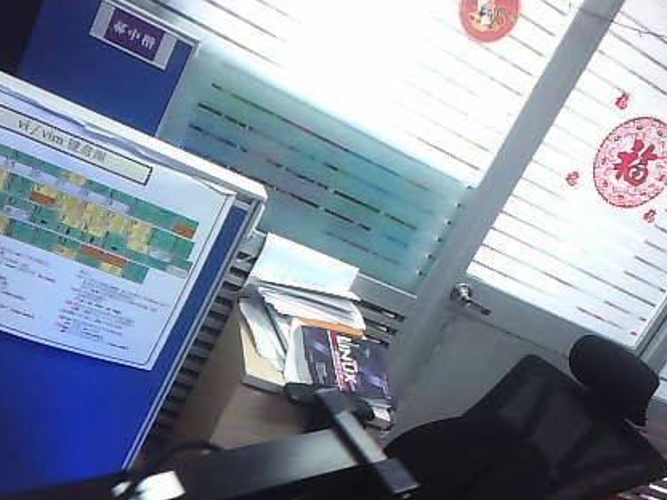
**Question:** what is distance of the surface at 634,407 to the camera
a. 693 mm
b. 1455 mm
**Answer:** b.

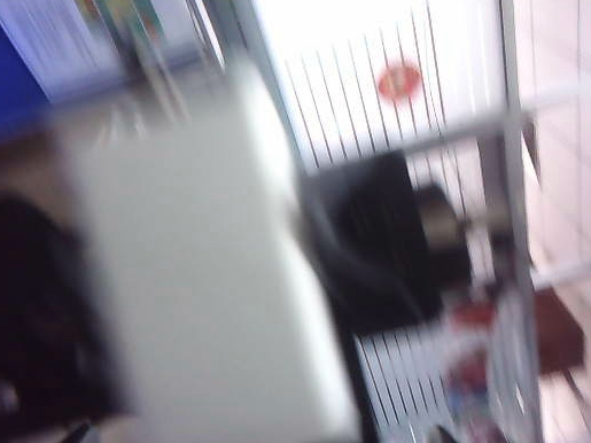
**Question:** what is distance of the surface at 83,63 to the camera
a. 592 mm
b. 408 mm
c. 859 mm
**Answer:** a.

